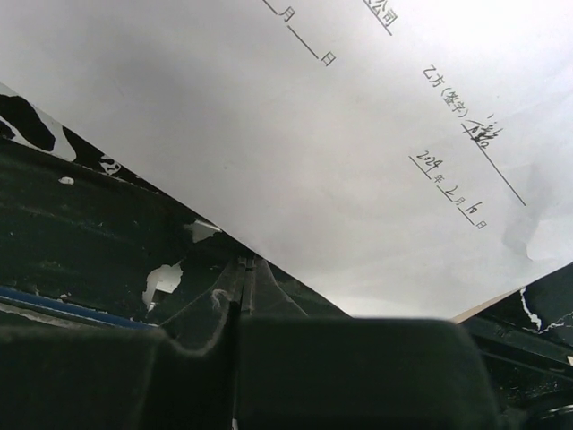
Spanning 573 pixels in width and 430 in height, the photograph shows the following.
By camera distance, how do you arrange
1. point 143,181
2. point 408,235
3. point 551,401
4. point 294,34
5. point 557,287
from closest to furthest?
1. point 294,34
2. point 143,181
3. point 408,235
4. point 557,287
5. point 551,401

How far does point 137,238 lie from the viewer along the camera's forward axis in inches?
5.31

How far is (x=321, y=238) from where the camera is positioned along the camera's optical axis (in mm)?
140

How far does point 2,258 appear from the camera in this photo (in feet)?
0.442

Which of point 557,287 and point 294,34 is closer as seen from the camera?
point 294,34

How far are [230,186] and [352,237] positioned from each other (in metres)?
0.048

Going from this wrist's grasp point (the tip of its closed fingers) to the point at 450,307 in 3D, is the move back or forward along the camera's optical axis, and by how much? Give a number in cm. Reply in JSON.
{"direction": "forward", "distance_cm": 1.9}

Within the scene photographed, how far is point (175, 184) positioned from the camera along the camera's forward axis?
0.401ft

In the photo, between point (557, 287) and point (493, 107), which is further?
point (557, 287)

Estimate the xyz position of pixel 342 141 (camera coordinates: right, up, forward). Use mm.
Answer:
(17, 22, 117)

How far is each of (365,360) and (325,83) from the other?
8.9 centimetres

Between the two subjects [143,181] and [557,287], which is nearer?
[143,181]

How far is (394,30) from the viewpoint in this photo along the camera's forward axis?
0.327 ft

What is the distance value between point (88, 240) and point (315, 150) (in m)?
0.085

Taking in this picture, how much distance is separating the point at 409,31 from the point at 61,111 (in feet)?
0.315

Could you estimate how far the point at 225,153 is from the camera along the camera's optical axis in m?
0.117

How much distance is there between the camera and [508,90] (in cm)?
11.2

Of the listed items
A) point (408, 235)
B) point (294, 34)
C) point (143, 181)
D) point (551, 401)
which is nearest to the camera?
point (294, 34)

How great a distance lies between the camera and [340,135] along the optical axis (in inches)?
4.58

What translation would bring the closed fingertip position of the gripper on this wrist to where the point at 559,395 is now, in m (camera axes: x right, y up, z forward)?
(0.156, -0.074, 0.056)

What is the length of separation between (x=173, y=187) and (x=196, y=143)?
1.8 centimetres

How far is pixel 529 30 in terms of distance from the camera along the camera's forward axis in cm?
10.2

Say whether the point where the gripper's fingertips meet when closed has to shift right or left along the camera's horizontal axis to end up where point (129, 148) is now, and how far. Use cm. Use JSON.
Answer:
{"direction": "left", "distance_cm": 3.2}

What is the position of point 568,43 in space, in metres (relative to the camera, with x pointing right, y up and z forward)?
(0.074, 0.045, 0.105)

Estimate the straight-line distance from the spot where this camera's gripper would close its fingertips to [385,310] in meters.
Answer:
0.063

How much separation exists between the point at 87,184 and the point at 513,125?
0.434 ft

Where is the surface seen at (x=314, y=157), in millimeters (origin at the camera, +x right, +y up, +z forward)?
(8, 18, 120)
